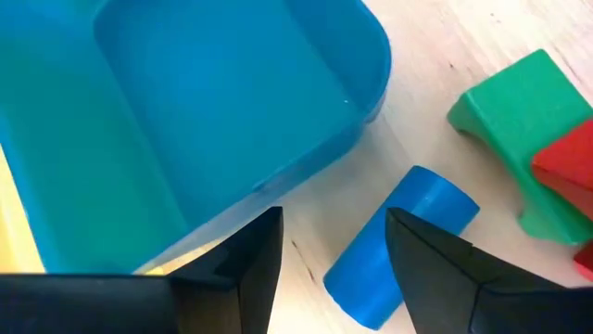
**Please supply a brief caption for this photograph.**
Gripper above colourful blocks beside a blue tray

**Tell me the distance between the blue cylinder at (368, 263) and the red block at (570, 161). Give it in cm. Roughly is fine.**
7 cm.

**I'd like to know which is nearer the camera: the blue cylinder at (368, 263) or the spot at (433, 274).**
The spot at (433, 274).

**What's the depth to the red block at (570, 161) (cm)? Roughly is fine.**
8 cm.

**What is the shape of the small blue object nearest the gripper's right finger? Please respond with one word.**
Cylinder

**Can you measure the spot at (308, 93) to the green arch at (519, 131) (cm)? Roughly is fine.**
9 cm.

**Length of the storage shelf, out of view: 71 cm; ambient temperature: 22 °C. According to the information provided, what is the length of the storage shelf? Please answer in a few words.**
71 cm

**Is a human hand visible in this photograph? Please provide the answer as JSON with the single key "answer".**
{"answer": "no"}

